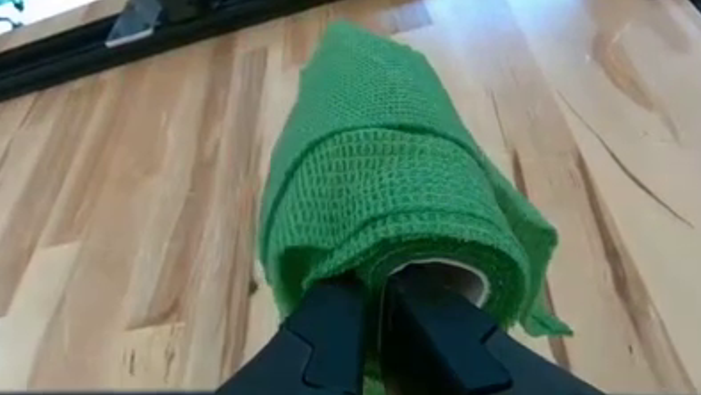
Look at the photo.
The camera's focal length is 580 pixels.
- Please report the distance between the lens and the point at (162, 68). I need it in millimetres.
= 516
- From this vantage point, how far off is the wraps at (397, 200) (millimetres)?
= 101
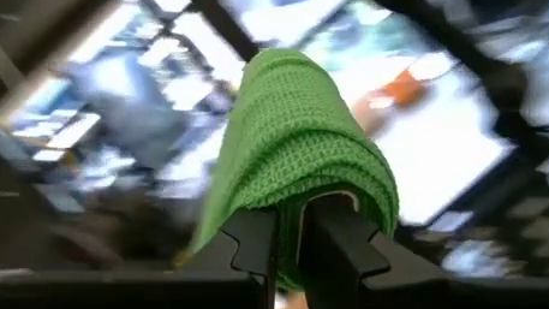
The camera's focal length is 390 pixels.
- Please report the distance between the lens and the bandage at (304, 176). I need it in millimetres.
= 92
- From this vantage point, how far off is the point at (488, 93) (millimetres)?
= 578
